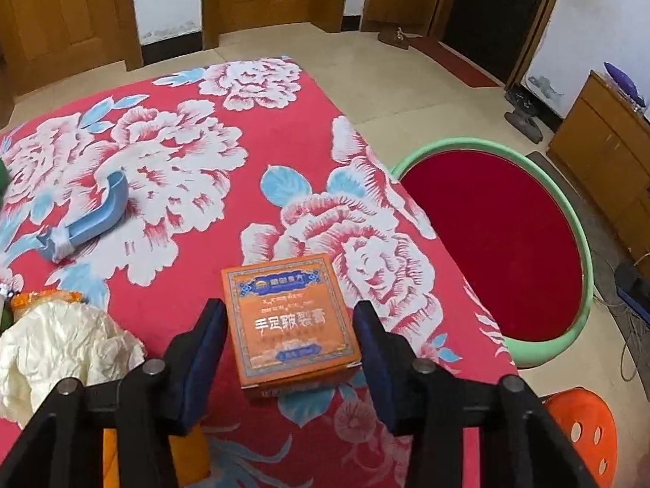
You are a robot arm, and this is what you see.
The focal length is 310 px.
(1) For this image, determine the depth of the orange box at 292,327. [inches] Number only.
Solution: 3.9
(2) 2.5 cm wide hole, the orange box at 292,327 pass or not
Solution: no
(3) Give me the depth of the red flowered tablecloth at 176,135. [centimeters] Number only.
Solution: 23.0
